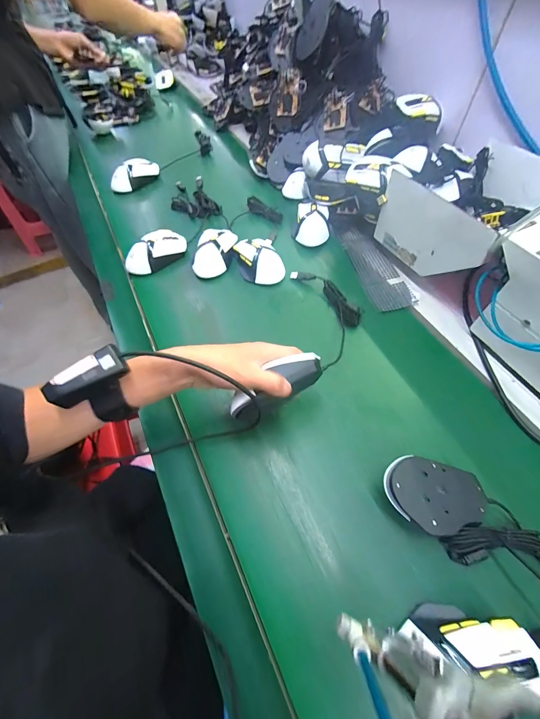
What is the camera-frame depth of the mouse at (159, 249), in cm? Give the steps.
Opposite edges: (126, 269), (183, 236)
Actual size across the view ~ 12.9 cm
Size in the image = sqrt((183 - 126)**2 + (269 - 236)**2) = 66 px
Focal length ~ 310 px
Depth = focal length * actual size / size in the image = 310 * 12.9 / 66 = 60.6 cm
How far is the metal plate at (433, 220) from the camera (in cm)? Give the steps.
Opposite edges: (388, 183), (492, 248)
Actual size across the view ~ 19.4 cm
Size in the image = sqrt((492 - 388)**2 + (248 - 183)**2) = 123 px
Depth = focal length * actual size / size in the image = 310 * 19.4 / 123 = 48.9 cm
